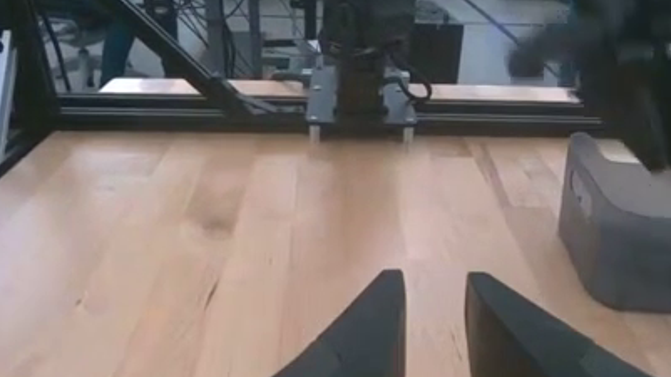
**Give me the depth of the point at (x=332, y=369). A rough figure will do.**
Roughly 0.07 m.

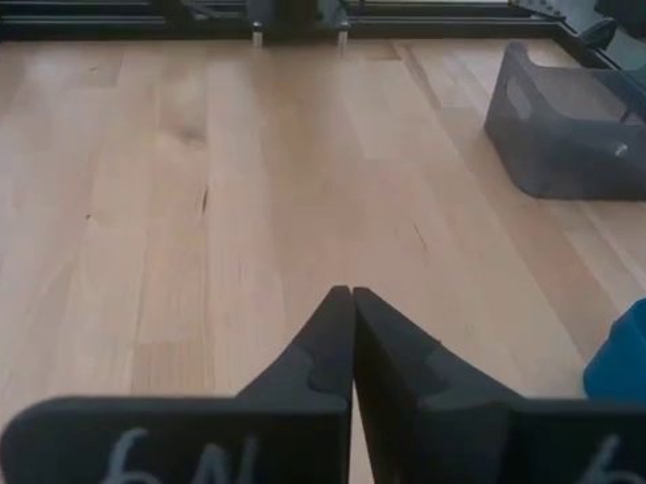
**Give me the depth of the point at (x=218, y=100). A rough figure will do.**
Roughly 0.45 m.

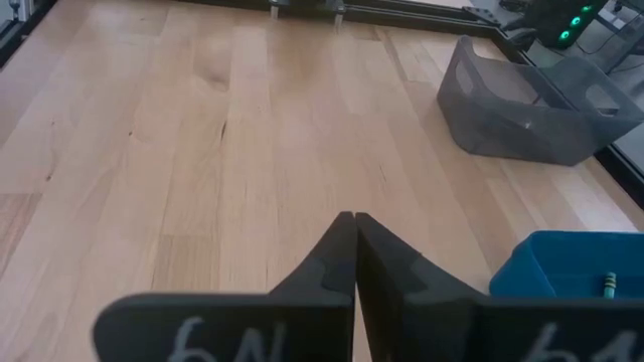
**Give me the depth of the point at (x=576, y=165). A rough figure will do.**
Roughly 0.42 m.

